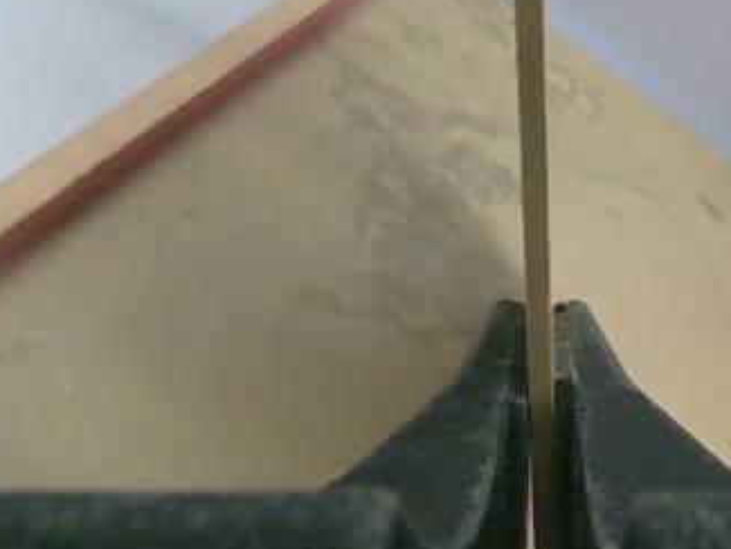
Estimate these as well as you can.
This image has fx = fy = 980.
From the viewpoint of this photo, the point at <73, 428> is 33.4 cm away.
Comparing the point at <124, 192> with the point at <684, 300>, the nearer to the camera is the point at <124, 192>.
Between the point at <124, 192> and the point at <680, 408>, the distance is 27.2 cm.
From where the picture was taken, the point at <444, 145> is about 51.3 cm away.
Seen from the camera, the point at <181, 331> lies at a depth of 37.4 cm.
